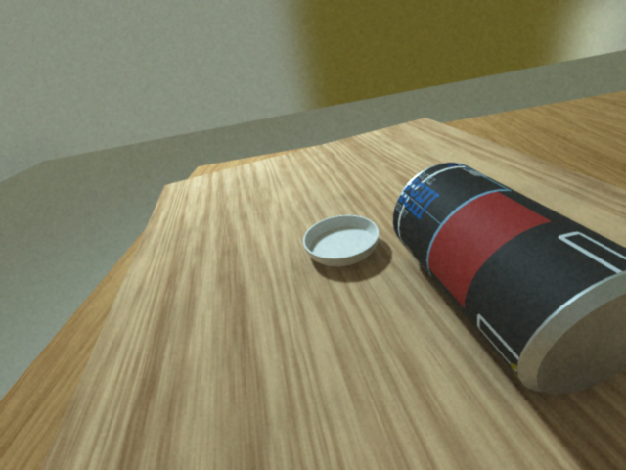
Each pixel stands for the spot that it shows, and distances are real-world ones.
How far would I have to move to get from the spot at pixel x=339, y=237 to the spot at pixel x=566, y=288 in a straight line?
17cm

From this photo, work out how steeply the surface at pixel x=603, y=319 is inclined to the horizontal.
90°

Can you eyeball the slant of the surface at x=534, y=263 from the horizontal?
30°

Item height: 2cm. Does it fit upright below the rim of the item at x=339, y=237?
no

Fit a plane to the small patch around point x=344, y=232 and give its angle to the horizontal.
0°

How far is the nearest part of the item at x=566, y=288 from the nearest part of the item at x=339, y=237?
2cm

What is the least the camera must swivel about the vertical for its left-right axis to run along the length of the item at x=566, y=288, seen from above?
77°

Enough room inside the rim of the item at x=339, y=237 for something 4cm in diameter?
yes

